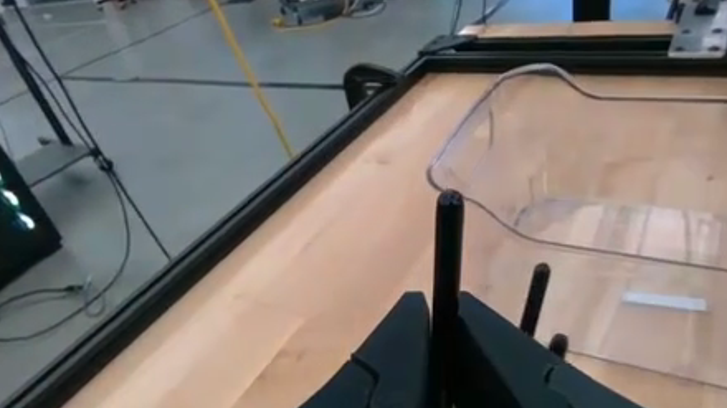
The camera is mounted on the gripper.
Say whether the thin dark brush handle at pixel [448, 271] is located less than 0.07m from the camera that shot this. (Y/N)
N
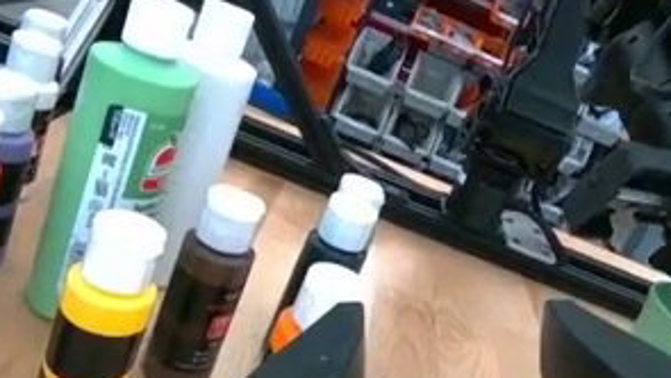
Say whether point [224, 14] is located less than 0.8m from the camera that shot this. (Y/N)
Y
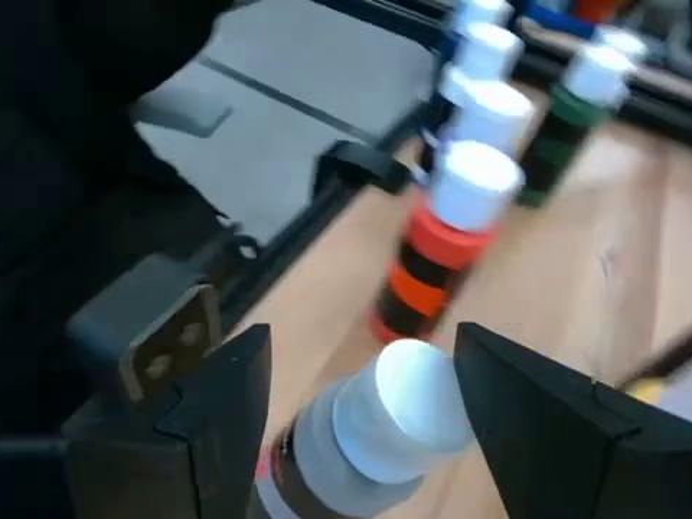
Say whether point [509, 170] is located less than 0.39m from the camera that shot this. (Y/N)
Y
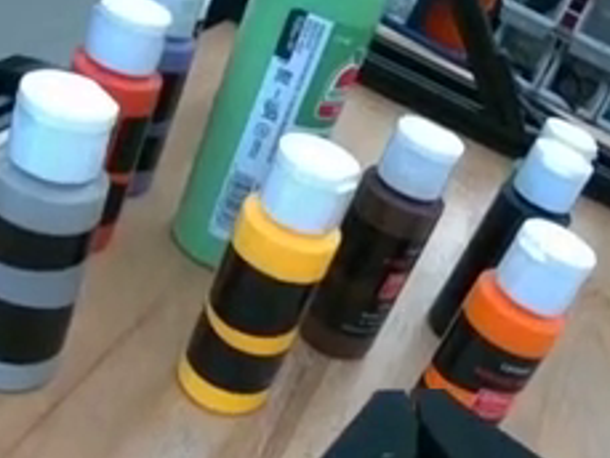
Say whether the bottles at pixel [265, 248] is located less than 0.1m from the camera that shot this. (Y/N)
N
